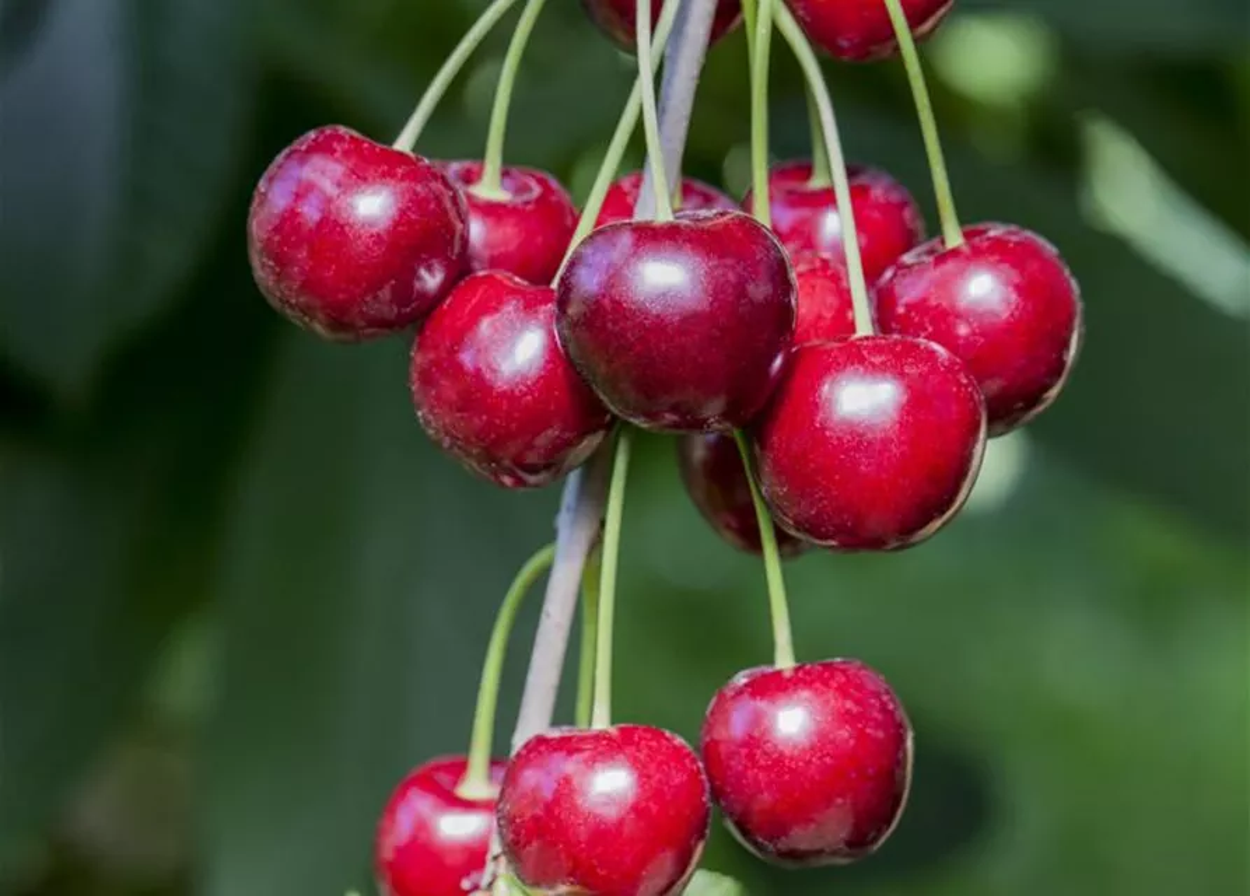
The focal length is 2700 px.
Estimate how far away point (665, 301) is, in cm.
26.1
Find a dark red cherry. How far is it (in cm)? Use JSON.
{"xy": [869, 443], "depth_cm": 27.1}
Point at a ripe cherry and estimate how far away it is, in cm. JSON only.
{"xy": [679, 318], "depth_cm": 26.2}
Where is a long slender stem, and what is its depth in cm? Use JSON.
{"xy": [493, 674], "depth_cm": 29.6}
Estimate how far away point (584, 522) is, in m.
0.286
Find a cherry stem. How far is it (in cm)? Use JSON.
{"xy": [611, 581], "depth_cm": 27.9}
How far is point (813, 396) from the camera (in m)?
0.272
